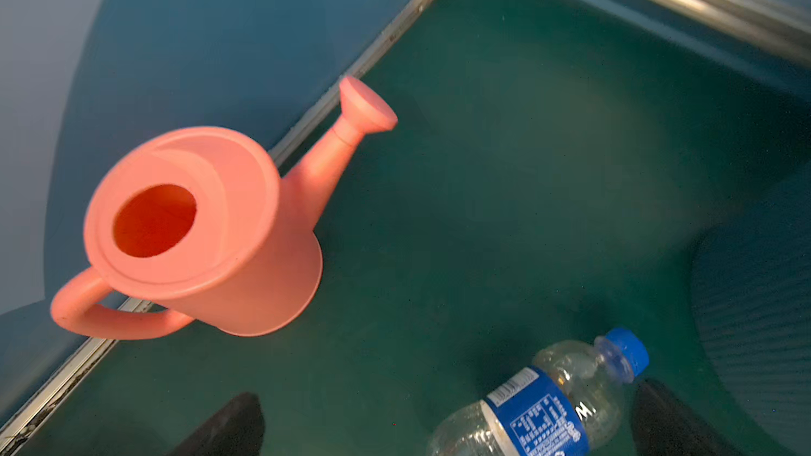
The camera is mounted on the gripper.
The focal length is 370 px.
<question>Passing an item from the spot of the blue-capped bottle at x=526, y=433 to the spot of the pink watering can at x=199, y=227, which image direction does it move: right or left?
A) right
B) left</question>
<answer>B)</answer>
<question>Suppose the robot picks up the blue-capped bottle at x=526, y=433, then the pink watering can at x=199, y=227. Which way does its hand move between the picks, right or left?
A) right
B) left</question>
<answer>B)</answer>
